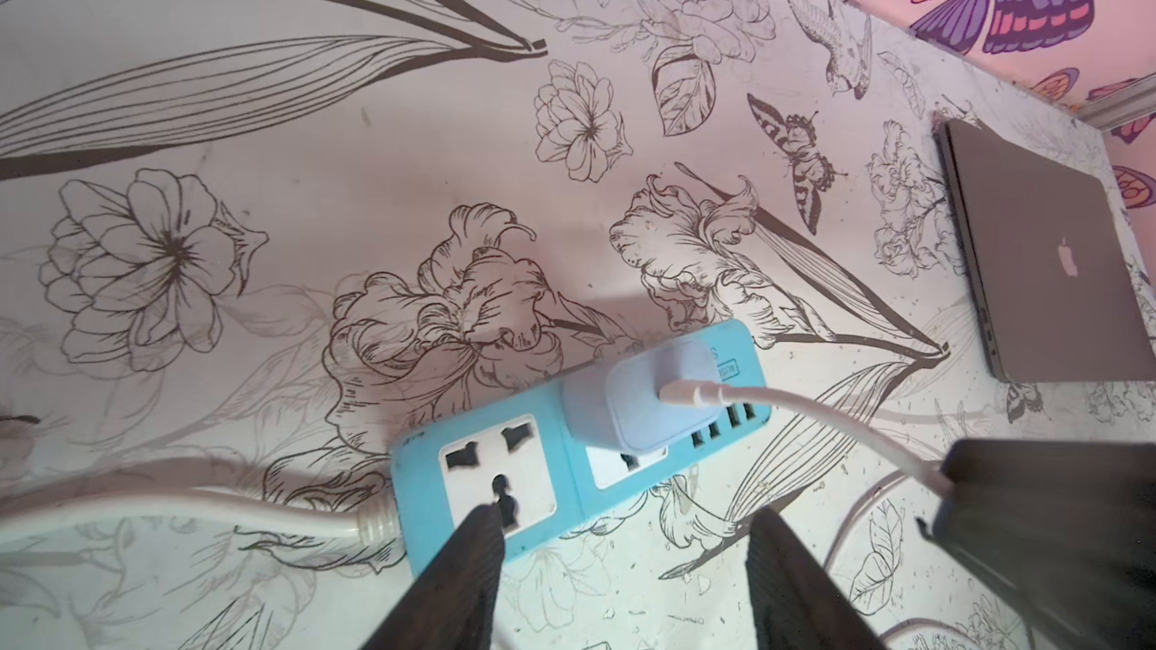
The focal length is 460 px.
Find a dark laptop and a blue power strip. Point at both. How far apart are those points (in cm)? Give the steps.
Dark laptop: at (1035, 224), depth: about 43.0 cm
Blue power strip: at (501, 455), depth: about 16.0 cm
Difference in the image plane: about 43.8 cm
Depth difference = 43.0 - 16.0 = 27.0 cm
Distance = sqrt(difference in the image plane^2 + depth difference^2) = sqrt(43.8^2 + 27.0^2) = 51.5 cm
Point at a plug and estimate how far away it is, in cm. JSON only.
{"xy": [620, 418], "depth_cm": 13.8}
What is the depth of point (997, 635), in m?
0.30
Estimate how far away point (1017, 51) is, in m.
0.53
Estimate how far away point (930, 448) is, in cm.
30.9
